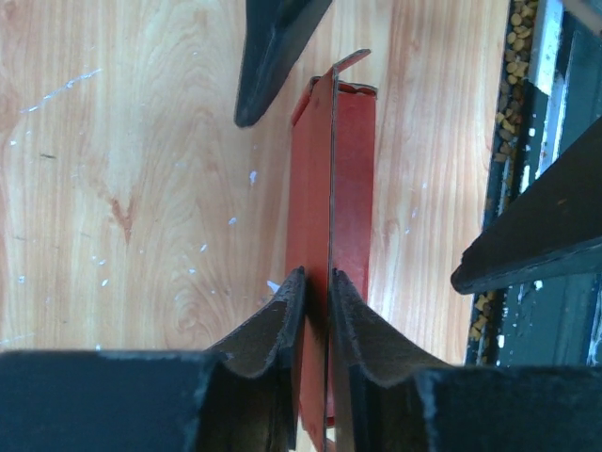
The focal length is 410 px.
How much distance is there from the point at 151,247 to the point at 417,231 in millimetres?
148

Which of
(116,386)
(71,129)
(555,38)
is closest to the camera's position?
(116,386)

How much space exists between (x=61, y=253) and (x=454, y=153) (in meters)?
0.22

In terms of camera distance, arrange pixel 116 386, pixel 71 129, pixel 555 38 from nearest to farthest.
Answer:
pixel 116 386 < pixel 71 129 < pixel 555 38

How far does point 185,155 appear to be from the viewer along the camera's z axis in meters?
0.22

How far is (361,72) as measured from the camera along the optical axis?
0.22m

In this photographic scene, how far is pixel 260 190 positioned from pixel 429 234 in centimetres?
10.1

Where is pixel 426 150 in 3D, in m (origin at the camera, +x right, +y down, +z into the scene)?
(0.073, -0.044, 0.231)

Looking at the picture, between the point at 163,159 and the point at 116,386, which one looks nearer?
the point at 116,386

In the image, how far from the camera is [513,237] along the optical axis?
0.415 ft

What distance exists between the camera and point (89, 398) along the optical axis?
1.27 inches

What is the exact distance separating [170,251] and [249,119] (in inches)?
4.64

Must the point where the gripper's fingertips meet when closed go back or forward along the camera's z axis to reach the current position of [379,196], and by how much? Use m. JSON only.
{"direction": "forward", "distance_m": 0.081}

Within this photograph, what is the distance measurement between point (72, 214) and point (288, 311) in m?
0.16

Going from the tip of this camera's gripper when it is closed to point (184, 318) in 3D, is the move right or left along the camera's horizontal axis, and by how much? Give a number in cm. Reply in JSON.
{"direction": "left", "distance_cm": 6.9}

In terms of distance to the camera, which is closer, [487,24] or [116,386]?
[116,386]

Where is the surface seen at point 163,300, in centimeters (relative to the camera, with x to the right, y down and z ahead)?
(-7.4, 4.0, 22.3)

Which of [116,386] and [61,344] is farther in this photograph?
[61,344]

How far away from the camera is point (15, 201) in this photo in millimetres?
212

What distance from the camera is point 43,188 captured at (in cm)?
21.2

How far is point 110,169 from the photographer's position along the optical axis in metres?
0.21

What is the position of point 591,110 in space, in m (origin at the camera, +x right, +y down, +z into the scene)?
(0.179, -0.071, 0.240)

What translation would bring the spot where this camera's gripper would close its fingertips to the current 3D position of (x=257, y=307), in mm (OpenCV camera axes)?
(-30, 27, 79)

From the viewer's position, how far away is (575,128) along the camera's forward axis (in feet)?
0.79

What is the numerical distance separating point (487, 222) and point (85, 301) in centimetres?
23.3

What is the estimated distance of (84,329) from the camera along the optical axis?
22.0cm

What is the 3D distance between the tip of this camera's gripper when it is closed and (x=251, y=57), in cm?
7.8
